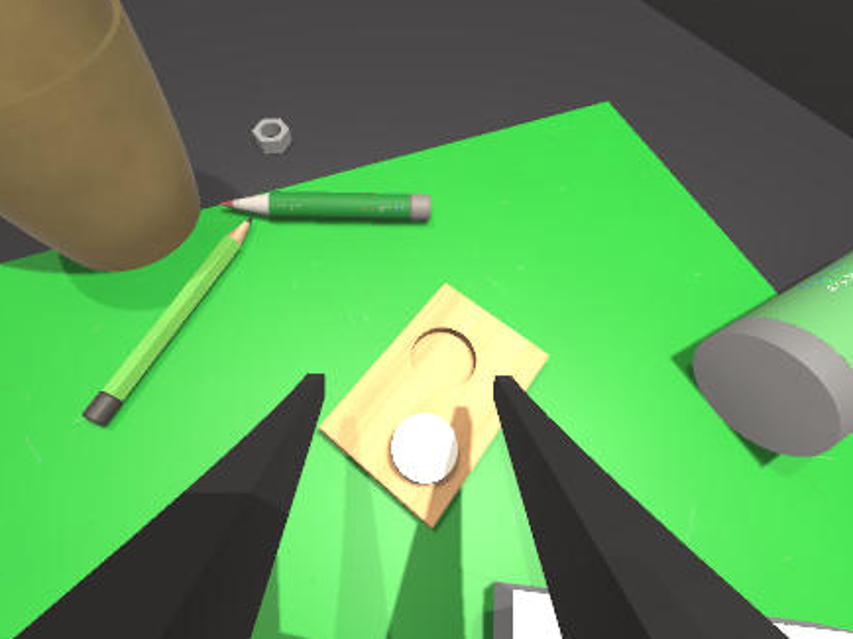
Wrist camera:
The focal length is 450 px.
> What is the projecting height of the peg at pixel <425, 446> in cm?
0.9 cm
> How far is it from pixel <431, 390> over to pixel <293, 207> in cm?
12.2 cm
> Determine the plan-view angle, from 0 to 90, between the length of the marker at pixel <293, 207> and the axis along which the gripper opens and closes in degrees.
1°
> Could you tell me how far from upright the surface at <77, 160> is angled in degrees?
2°
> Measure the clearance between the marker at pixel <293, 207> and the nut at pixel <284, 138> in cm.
4.1 cm
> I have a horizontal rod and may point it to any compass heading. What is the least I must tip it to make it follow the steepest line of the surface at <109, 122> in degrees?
89°
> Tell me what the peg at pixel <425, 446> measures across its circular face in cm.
2.6 cm
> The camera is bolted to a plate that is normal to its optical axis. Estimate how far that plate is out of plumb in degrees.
65°
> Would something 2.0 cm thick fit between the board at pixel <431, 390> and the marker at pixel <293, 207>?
yep
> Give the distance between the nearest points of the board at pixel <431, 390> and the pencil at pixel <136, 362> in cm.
8.4 cm
